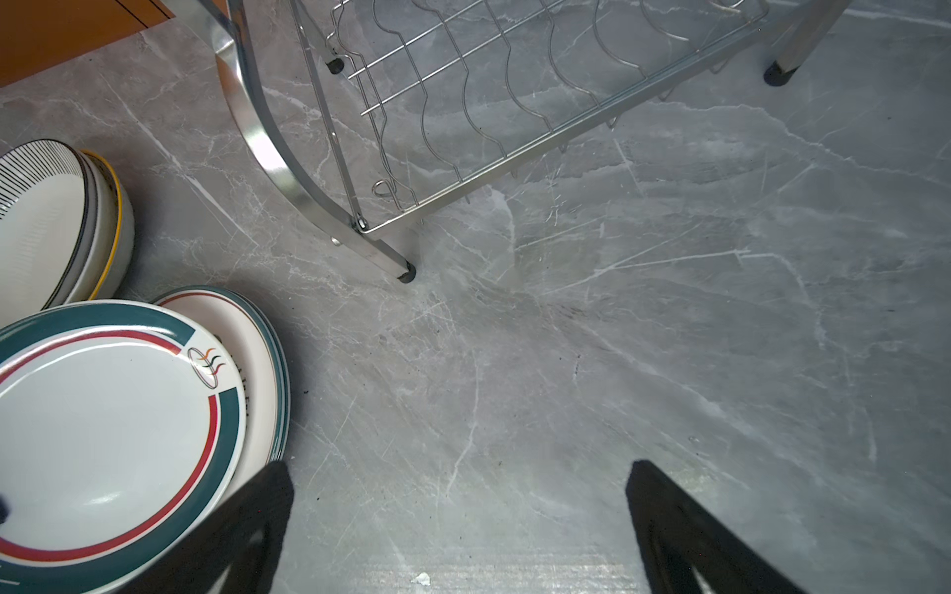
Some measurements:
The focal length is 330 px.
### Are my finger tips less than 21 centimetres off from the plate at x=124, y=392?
No.

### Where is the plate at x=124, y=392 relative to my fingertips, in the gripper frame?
28.9 centimetres left, 10.9 centimetres down and 14.9 centimetres forward.

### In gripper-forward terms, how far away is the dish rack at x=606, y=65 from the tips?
26.8 centimetres.

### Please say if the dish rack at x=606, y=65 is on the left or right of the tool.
Right.

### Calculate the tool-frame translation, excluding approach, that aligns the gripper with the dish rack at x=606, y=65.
11.5 centimetres right and 12.1 centimetres up.

